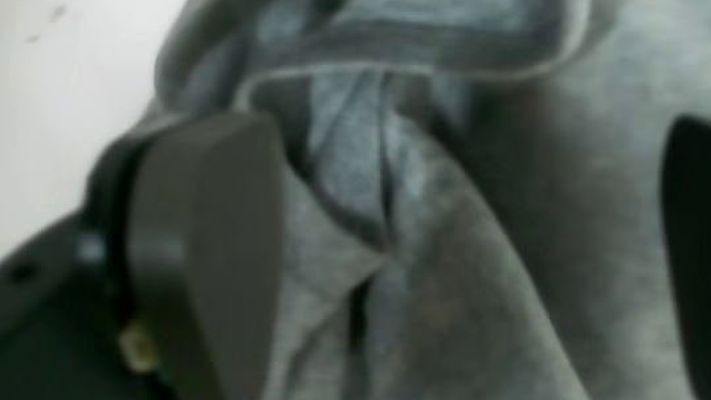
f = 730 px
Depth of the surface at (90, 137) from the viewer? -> 32.2 centimeters
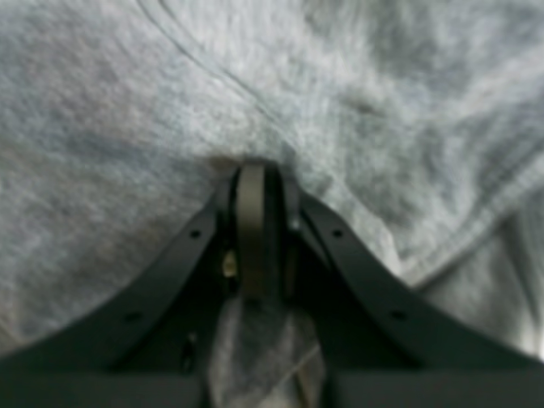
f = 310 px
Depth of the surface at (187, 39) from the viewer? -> 11.5 centimeters
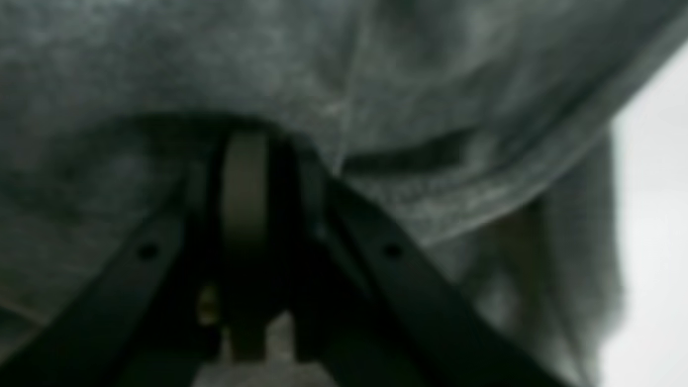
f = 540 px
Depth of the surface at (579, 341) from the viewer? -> 14.5 centimeters
